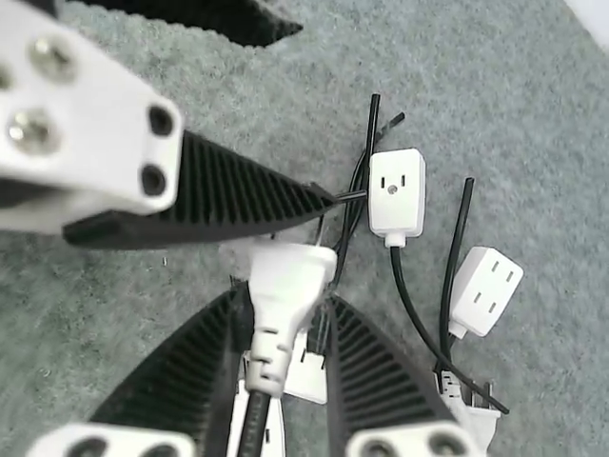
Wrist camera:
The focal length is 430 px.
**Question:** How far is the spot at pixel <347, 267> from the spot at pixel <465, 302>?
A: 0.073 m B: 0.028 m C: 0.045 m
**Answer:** A

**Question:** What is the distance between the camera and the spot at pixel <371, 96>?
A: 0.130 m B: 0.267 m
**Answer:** B

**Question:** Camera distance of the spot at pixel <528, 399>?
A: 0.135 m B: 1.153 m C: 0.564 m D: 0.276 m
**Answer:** D

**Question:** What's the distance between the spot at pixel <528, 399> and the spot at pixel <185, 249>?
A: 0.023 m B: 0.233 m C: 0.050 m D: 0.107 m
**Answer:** B

